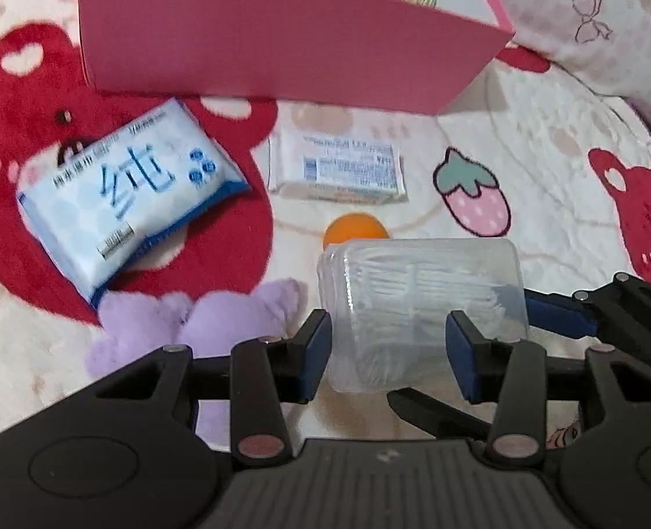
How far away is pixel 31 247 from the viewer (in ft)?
0.665

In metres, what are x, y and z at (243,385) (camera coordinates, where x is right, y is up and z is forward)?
(-0.017, -0.025, 0.086)

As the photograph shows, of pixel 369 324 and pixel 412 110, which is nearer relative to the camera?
pixel 369 324

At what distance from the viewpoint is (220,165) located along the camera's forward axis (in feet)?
0.783

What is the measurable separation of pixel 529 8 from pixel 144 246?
45.8 cm

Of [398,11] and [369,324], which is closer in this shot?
[369,324]

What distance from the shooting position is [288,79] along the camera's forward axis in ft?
0.897

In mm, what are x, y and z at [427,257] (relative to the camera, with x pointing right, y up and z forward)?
(41, 3, 170)

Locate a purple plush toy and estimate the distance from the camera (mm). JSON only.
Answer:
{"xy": [195, 320], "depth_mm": 196}

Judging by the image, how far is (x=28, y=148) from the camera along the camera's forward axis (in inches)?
8.67

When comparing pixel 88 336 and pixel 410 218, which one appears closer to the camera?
pixel 88 336

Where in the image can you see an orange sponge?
(355, 230)

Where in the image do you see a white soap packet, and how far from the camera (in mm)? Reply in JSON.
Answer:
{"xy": [340, 166], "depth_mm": 273}

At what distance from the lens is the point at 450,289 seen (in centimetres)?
16.8

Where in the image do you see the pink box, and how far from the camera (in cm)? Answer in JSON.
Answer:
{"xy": [288, 29], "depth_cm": 22.8}

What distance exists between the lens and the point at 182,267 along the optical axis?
23.6 cm

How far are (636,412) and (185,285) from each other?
0.219 meters

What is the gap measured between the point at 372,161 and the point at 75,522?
26.6 cm

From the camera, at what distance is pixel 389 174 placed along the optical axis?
11.16 inches

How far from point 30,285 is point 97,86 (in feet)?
0.440

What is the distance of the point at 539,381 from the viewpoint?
3.08 inches
